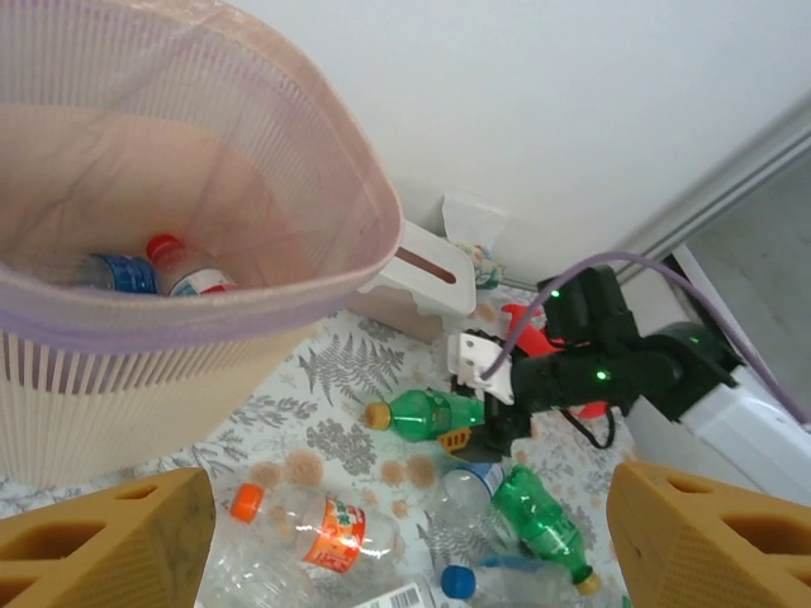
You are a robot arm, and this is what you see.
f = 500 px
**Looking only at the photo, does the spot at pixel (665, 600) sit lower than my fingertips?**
yes

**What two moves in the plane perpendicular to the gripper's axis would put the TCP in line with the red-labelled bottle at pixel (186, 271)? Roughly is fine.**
left: 8 in, then down: 4 in

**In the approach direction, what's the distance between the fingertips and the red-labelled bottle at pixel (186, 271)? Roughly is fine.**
14 in

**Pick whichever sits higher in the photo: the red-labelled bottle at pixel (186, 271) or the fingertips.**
the red-labelled bottle at pixel (186, 271)

